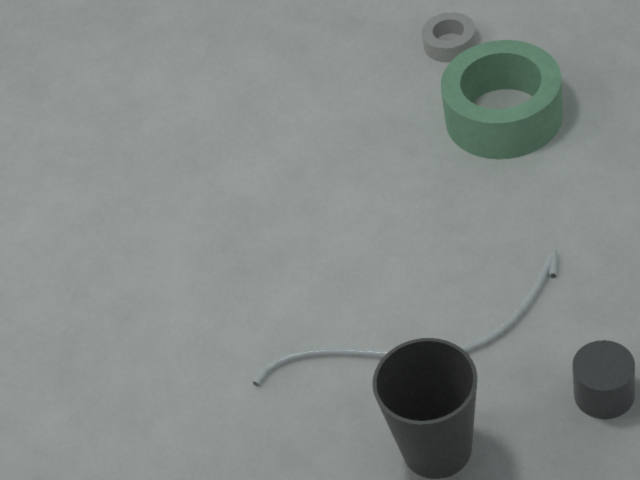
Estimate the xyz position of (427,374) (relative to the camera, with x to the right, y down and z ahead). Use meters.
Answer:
(0.085, 0.106, 1.171)

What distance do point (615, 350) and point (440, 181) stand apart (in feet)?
0.909

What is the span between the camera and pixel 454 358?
1146mm

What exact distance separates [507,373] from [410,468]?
12.0cm

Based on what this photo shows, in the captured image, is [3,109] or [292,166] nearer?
[292,166]

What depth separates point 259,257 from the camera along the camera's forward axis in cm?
135.8

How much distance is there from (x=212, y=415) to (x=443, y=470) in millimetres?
209

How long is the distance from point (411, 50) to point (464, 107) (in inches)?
6.16

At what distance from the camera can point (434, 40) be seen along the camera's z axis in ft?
4.869

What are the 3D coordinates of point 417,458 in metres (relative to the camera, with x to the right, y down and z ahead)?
(0.076, 0.169, 1.151)

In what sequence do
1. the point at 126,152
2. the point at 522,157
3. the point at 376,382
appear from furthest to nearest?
1. the point at 126,152
2. the point at 522,157
3. the point at 376,382

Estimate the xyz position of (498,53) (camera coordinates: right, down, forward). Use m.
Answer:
(0.170, -0.178, 1.415)

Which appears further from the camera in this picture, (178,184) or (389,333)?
(178,184)

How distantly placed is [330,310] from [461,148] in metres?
0.220

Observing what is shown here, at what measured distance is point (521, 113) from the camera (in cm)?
135.7

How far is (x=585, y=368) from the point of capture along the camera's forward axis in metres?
1.173

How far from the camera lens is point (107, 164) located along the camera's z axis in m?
1.469

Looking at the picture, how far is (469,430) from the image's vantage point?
1142 millimetres

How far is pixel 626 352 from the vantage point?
46.35 inches

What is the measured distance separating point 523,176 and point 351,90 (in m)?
0.213

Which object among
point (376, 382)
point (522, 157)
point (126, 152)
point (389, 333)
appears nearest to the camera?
point (376, 382)

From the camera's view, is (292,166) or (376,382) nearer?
(376,382)

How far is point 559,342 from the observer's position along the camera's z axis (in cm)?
124.3
